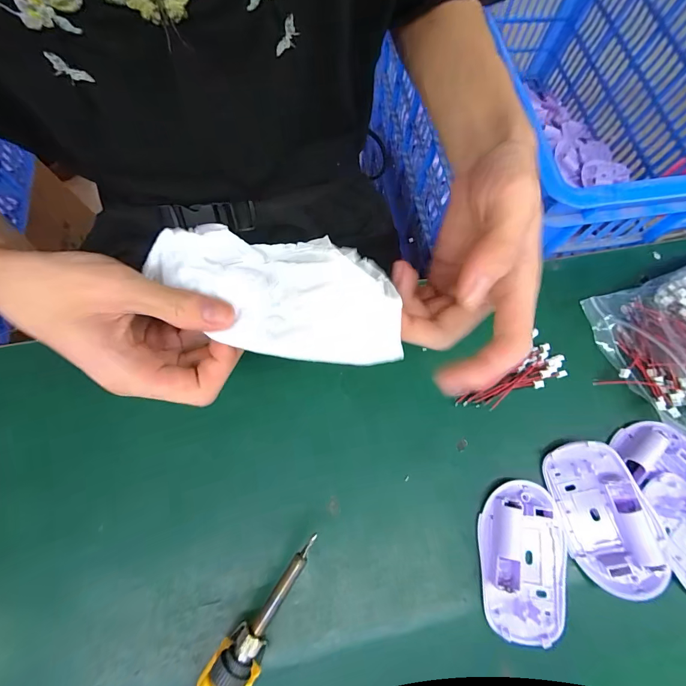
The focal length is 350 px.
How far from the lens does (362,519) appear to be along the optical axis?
256 mm

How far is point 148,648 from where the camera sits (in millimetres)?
231

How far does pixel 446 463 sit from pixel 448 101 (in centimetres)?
27.0

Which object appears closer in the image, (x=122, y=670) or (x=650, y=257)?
(x=122, y=670)

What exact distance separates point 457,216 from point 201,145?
20.5 centimetres

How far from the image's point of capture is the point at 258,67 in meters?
0.231

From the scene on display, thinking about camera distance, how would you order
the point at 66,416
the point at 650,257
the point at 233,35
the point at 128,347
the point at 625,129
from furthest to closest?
the point at 625,129 > the point at 650,257 > the point at 66,416 > the point at 233,35 > the point at 128,347

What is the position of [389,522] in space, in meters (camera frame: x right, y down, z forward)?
(0.033, 0.128, 0.254)

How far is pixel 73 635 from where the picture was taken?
0.236 metres

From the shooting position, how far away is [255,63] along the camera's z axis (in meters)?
0.227

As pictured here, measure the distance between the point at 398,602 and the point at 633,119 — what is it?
0.858 m

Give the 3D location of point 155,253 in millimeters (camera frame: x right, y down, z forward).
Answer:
(-113, -54, 214)

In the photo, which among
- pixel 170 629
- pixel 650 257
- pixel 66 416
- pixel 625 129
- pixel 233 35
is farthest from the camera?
pixel 625 129

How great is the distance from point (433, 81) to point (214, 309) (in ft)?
0.798

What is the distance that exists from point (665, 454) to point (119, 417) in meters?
0.420

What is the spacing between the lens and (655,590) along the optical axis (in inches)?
8.80

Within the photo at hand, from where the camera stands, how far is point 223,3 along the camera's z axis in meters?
0.194

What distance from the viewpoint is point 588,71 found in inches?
26.79

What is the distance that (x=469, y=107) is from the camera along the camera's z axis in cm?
23.3

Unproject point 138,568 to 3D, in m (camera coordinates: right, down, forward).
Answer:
(-0.137, 0.151, 0.247)

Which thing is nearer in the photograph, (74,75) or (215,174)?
(74,75)

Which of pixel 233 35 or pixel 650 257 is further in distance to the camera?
pixel 650 257

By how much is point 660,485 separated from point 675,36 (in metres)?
0.713
